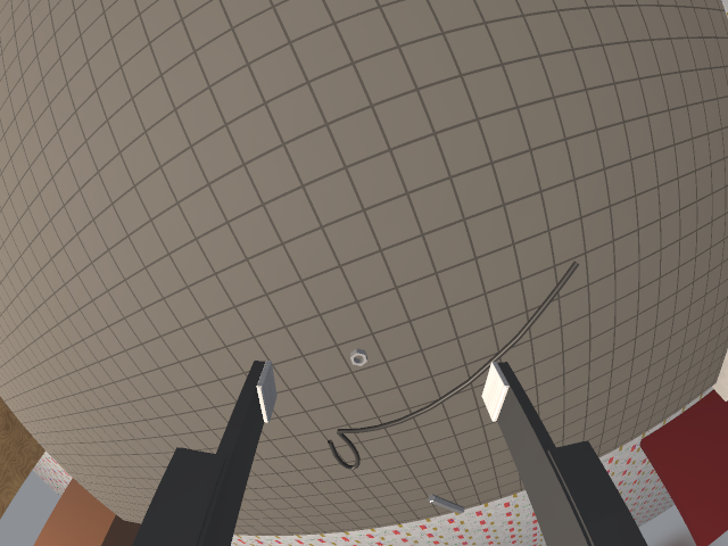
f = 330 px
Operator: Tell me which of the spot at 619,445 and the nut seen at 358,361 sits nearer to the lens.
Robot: The nut seen at 358,361
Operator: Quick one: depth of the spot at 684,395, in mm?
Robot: ~243 mm
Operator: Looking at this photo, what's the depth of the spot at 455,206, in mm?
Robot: ~171 mm
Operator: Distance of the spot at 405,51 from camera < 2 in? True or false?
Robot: False
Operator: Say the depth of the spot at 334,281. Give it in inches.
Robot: ~7.5 in
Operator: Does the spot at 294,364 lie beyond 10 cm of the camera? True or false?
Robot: True
